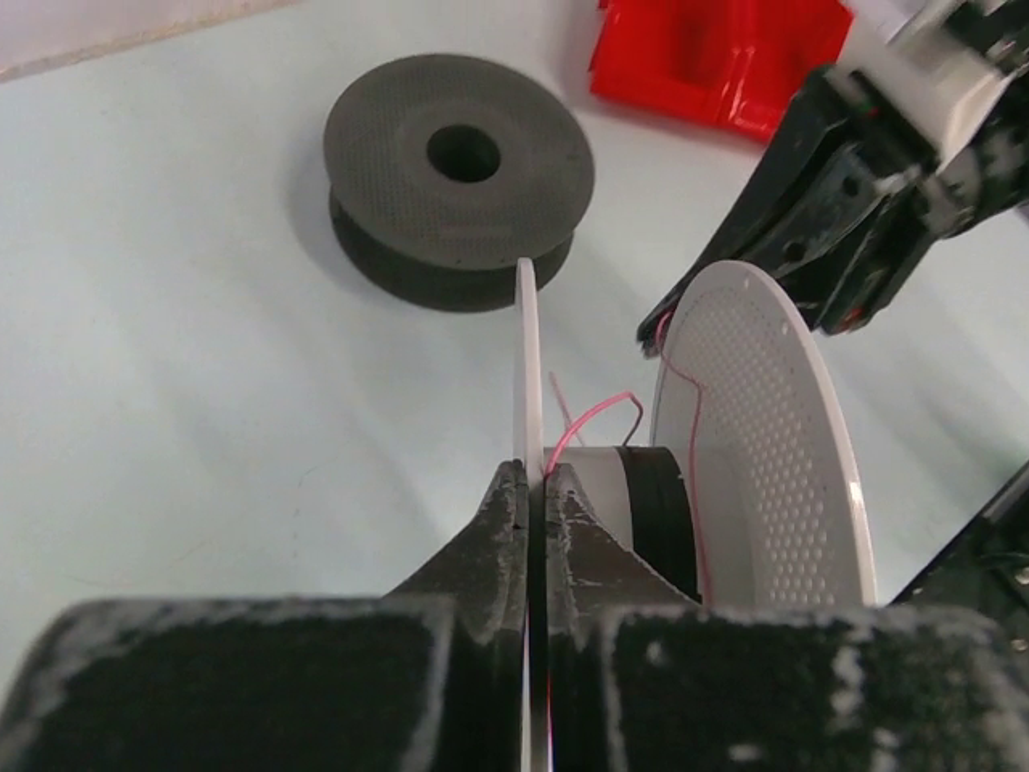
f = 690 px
> If you cut the photo vertically between the white perforated spool @ (777, 481) and the grey spool @ (460, 164), would the grey spool @ (460, 164) be on the right-hand piece?
no
> In a Cartesian frame with y pointing up over the image, would subtracting the y of the grey spool @ (460, 164) from the y of the white perforated spool @ (777, 481) give a negative or positive number?
negative
> Numbering the items starting from the image's right edge, which gets number 1, the white perforated spool @ (777, 481) or the grey spool @ (460, 164)?
the white perforated spool
> In a NumPy image array indexed as img[row, col] with row 0 at the top, is the row index of the grey spool @ (460, 164) larger than that of the white perforated spool @ (777, 481)?
no
